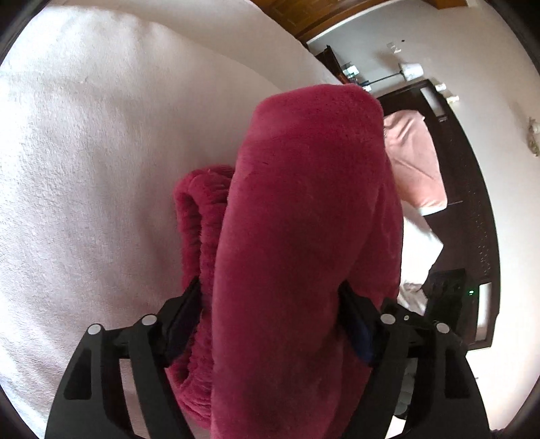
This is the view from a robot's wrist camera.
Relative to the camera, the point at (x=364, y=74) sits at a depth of 140.5cm.
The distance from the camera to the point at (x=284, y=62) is 61.1cm.
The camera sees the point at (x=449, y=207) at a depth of 86.9cm.
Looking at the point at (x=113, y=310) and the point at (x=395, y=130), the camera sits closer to the point at (x=113, y=310).
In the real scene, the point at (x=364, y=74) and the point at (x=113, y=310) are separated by 214.0cm, point to point.
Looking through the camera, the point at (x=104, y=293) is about 9.2cm away.
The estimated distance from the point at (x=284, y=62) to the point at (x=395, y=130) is 87.8cm.
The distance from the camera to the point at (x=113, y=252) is 10.0cm.
